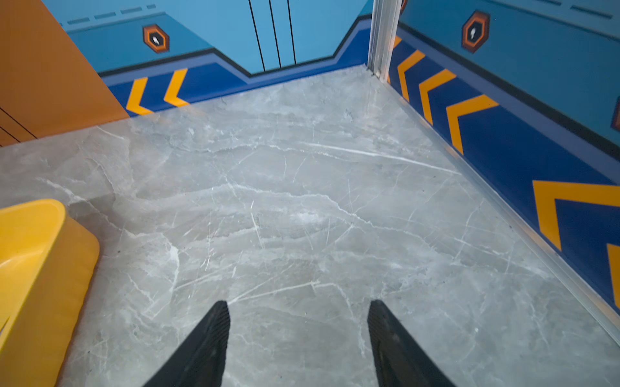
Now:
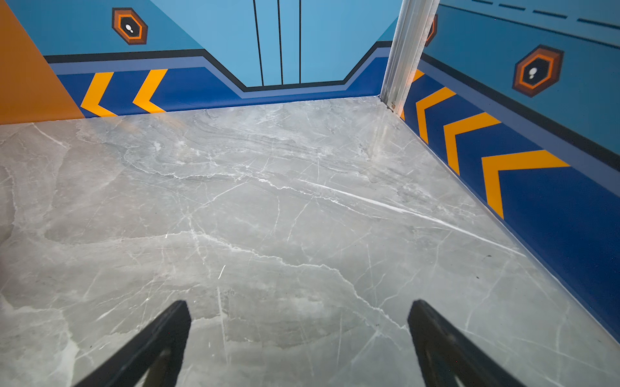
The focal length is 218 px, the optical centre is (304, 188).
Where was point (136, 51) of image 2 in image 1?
[162, 58]
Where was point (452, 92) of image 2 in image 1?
[423, 54]
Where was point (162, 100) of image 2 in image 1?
[186, 94]
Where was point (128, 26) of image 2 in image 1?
[155, 39]
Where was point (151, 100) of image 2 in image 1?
[178, 95]
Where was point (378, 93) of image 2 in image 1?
[365, 62]
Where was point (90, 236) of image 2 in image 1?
[164, 194]
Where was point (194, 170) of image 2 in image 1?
[221, 144]
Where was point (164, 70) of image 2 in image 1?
[185, 69]
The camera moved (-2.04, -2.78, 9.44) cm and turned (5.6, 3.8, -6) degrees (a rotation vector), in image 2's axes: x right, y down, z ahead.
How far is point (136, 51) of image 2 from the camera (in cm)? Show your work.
Match in image 1: (162, 58)
Lens distortion: small, but non-square pixels can throw off triangulation
Depth: about 34.5 cm
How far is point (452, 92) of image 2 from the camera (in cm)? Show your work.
Match in image 1: (423, 54)
Lens distortion: small, but non-square pixels can throw off triangulation
Depth: about 33.9 cm
